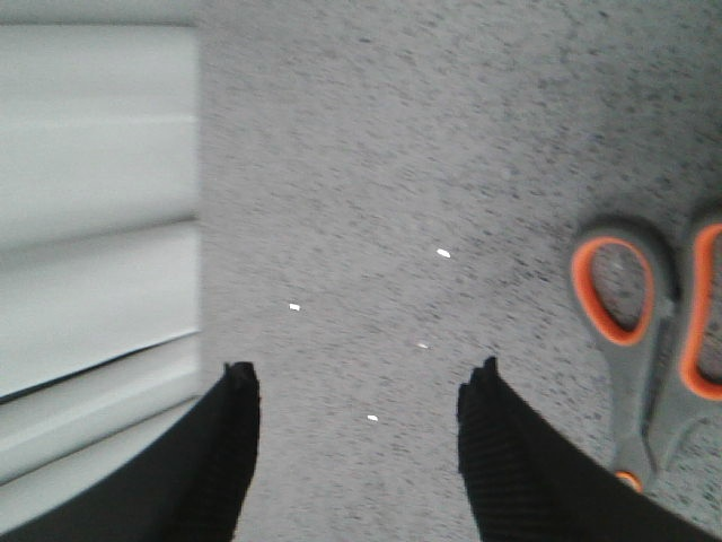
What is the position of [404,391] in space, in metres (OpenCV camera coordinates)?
(0.025, 0.085, 0.331)

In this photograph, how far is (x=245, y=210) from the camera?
422mm

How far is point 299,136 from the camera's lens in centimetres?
35.8

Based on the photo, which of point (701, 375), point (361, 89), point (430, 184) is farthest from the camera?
point (361, 89)

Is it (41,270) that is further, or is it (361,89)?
(41,270)

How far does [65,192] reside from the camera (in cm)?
40.4

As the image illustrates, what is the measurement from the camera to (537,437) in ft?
0.282

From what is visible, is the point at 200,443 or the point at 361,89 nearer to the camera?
the point at 200,443

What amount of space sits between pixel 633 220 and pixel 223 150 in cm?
30.5

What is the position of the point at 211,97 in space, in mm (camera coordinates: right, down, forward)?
(-115, -116, 428)

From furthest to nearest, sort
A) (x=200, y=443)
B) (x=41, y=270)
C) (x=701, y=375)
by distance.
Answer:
1. (x=41, y=270)
2. (x=701, y=375)
3. (x=200, y=443)

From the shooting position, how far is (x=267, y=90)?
0.374 meters

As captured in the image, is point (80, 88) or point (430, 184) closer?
point (430, 184)

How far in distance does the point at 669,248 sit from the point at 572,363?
2.64 inches

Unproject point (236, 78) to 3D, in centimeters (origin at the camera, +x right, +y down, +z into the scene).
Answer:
(-9.0, -12.1, 39.9)

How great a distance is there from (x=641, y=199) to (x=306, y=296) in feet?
0.755

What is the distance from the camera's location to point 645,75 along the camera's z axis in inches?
8.09

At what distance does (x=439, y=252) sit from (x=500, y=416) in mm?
203

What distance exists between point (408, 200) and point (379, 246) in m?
0.037

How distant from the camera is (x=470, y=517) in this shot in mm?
313

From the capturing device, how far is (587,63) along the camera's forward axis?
0.220 m

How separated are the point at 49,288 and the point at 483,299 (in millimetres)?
301

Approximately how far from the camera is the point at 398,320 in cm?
32.4
